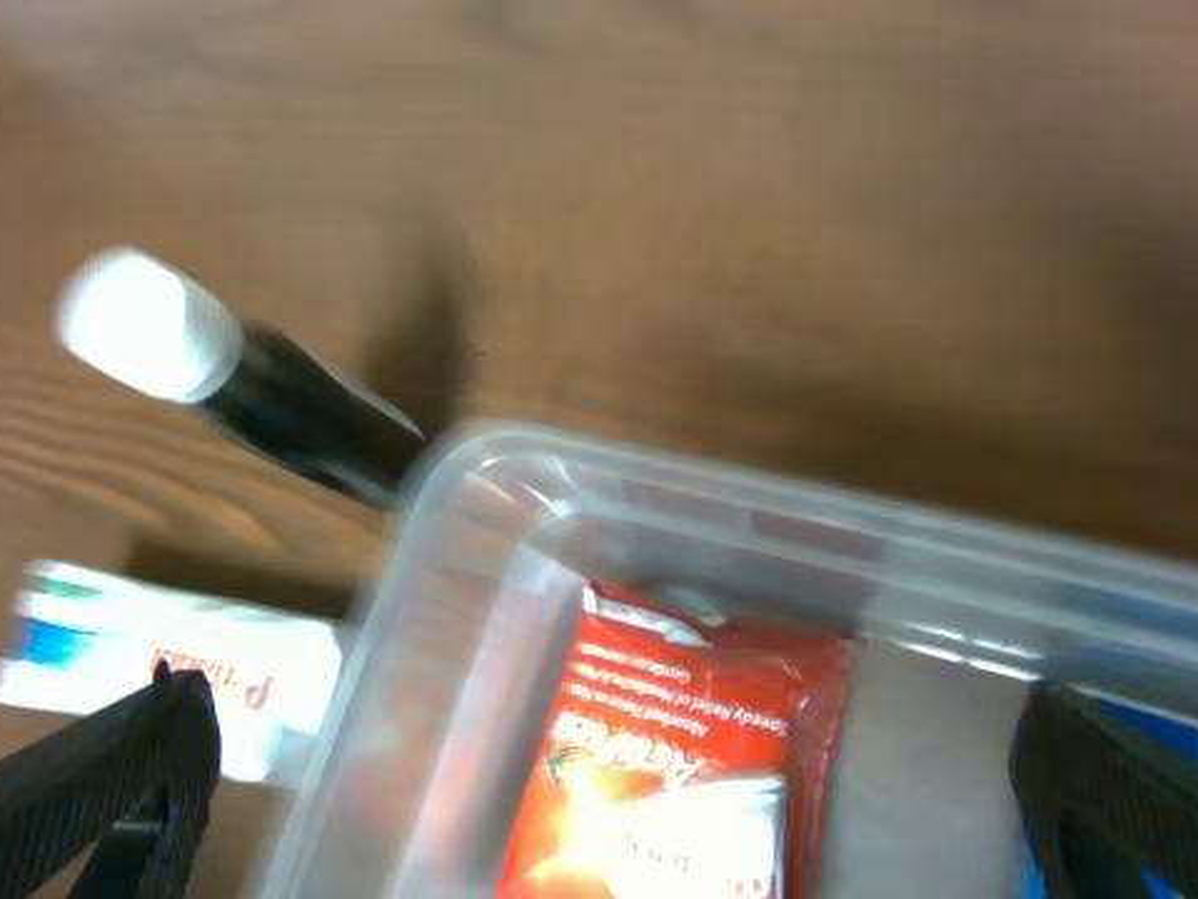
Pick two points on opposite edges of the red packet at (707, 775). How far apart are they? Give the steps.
Real size ≈ 7.4 cm
Opposite edges: (542, 740), (825, 800)
Size in the image = √((825 − 542)² + (800 − 740)²) = 289 px
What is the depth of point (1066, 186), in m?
0.246
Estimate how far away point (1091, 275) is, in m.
0.234
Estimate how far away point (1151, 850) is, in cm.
7.2
